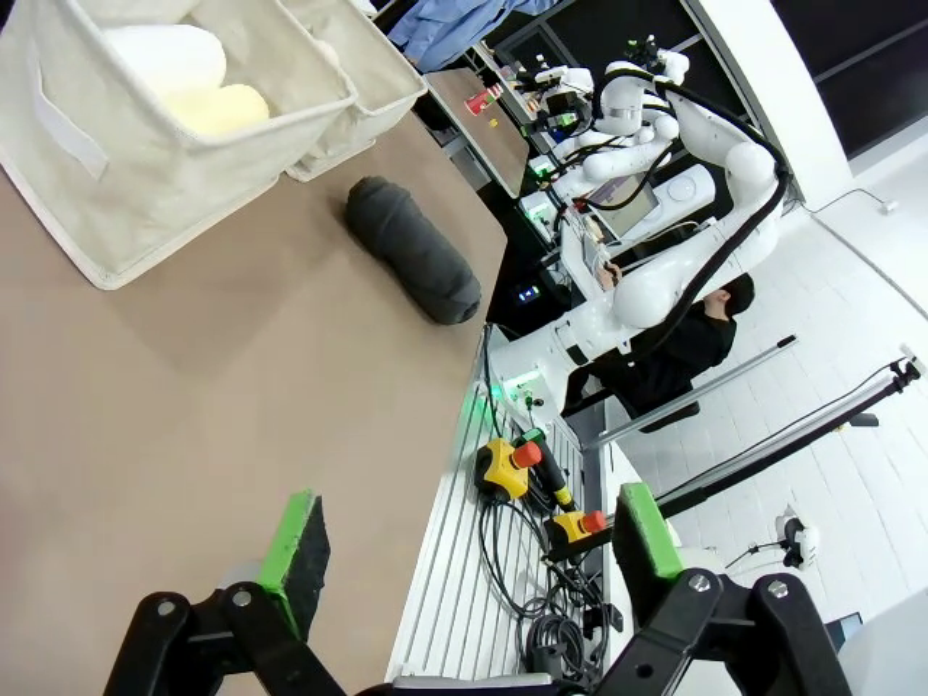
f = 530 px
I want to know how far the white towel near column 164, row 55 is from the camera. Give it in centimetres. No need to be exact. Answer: about 34 cm
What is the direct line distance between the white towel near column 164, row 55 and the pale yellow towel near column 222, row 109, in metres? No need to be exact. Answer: about 0.08 m
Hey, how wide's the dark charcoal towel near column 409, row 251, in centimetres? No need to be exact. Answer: about 7 cm
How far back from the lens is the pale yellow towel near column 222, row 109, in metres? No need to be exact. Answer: about 0.38 m
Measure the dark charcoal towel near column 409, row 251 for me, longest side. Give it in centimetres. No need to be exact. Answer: about 22 cm
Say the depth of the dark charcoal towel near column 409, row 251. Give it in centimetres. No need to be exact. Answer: about 60 cm
